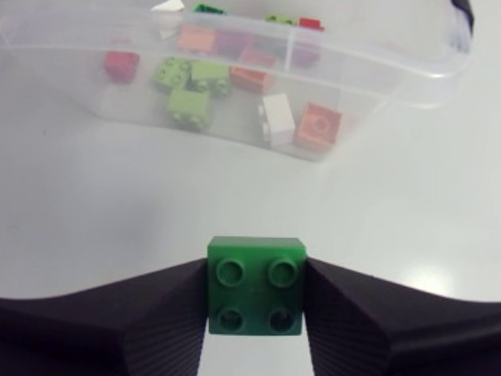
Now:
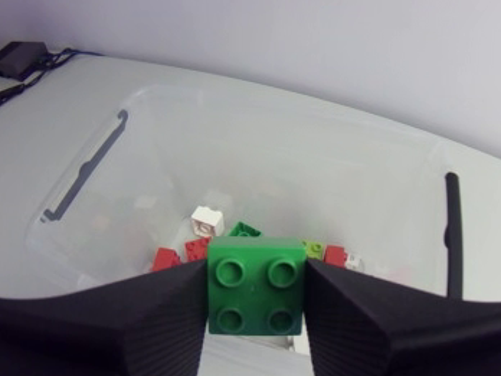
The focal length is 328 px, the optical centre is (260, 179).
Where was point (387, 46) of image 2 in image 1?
out of view
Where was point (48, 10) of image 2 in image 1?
out of view
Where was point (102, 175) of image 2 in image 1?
out of view
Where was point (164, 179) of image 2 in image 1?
out of view
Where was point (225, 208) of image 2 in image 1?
out of view
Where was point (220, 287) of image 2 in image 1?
on the gripper
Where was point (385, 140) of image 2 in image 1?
out of view
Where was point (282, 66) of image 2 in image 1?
out of view
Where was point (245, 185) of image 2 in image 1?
out of view
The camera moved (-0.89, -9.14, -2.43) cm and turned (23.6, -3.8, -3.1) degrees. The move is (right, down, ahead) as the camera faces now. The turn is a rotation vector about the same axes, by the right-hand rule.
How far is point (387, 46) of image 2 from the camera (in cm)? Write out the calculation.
Match in image 1: out of view, so can't triangulate
Depth by eye ≈ 43.5 cm
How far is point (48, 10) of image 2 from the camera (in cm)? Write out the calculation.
Match in image 1: out of view, so can't triangulate
Depth by eye ≈ 67.4 cm
